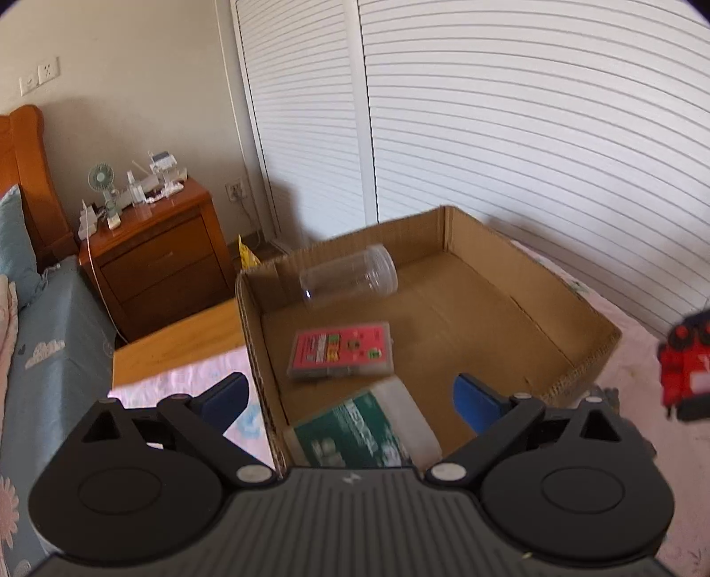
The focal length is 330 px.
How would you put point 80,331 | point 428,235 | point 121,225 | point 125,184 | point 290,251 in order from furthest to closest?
1. point 290,251
2. point 125,184
3. point 121,225
4. point 80,331
5. point 428,235

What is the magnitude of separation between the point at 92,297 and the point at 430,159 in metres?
1.007

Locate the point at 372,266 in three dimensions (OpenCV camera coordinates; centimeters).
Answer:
(2.2, -3.1, 32.8)

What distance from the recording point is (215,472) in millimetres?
61

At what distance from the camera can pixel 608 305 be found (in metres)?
0.303

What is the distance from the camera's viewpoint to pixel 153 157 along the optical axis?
0.914 metres

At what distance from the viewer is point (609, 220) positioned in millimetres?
372

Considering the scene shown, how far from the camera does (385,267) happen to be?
323 mm

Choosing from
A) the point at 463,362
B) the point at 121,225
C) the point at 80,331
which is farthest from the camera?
the point at 121,225

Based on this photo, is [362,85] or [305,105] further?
[305,105]

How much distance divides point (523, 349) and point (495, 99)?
0.408m

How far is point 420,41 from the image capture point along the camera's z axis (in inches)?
17.97

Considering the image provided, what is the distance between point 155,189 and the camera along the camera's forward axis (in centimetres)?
100.7

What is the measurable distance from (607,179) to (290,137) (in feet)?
3.204

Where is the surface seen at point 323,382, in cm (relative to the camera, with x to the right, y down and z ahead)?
(-2.3, 7.0, 26.8)

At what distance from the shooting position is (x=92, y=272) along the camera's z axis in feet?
2.507

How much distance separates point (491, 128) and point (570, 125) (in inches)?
5.68

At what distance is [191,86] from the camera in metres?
1.009

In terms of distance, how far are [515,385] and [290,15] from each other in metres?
1.036

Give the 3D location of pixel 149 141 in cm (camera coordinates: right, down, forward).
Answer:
(-78.7, -61.0, 101.3)

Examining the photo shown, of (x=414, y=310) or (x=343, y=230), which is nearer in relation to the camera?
(x=414, y=310)

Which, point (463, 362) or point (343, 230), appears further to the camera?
point (343, 230)

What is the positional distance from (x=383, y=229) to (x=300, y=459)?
25.0 cm
